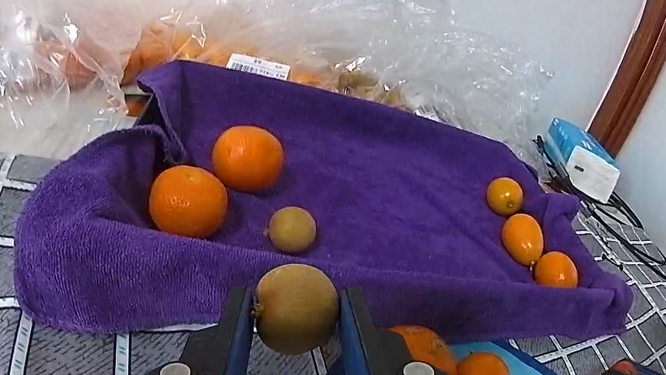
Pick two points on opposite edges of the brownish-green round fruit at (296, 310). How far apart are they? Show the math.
Physical size ≈ 2.7 cm
Edges: (288, 264), (304, 352)
Size in the image = √((304 - 288)² + (352 - 264)²) = 89 px
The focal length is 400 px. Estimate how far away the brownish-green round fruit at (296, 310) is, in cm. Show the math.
Distance = focal length · physical size / size in the image = 400 · 2.7 / 89 = 12.1 cm
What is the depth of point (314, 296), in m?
0.114
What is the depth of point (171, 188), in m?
0.184
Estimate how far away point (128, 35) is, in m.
0.288
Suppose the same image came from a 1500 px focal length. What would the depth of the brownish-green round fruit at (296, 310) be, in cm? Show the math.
Distance = focal length · physical size / size in the image = 1500 · 2.7 / 89 = 45.5 cm
